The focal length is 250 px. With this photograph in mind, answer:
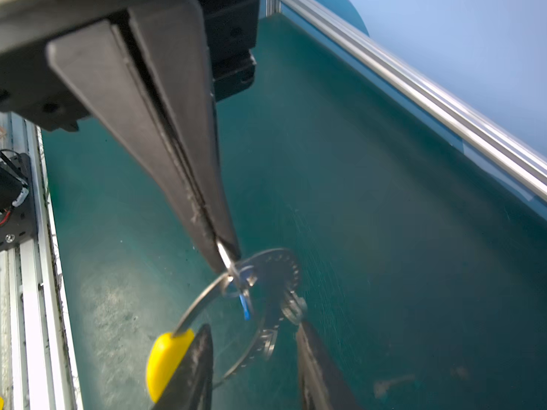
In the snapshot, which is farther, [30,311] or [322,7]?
[322,7]

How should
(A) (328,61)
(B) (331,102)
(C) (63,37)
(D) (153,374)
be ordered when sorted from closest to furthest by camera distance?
1. (C) (63,37)
2. (D) (153,374)
3. (B) (331,102)
4. (A) (328,61)

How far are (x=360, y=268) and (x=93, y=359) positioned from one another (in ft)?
1.292

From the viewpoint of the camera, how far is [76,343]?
1.089 ft

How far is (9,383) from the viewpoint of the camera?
307mm

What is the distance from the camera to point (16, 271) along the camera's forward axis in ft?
1.212

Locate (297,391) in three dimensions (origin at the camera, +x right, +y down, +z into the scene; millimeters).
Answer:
(7, 51, 77)

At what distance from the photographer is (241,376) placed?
328mm

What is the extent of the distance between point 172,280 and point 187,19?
37.2cm

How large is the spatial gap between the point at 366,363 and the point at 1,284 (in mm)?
546

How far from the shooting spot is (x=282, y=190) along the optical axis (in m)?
0.457

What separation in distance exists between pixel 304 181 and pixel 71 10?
0.424 m

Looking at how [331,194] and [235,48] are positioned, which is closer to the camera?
[235,48]

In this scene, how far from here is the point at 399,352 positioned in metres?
0.351

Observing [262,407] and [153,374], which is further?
[262,407]

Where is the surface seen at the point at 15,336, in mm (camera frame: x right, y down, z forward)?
(-366, 175, 330)

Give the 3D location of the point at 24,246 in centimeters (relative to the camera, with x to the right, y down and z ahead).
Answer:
(-42.3, 6.6, 38.8)

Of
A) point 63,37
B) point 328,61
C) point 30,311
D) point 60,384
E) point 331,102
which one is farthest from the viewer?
point 328,61

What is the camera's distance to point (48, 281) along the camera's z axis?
0.367 m

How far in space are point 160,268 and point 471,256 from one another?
1.568 ft

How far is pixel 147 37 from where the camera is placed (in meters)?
0.063

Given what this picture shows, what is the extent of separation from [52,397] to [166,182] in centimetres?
41.3

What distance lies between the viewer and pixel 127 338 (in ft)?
1.111
